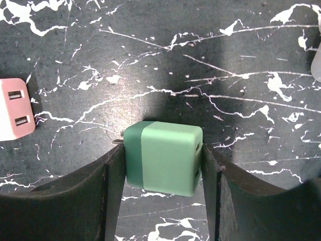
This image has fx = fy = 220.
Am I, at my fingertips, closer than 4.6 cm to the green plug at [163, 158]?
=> yes
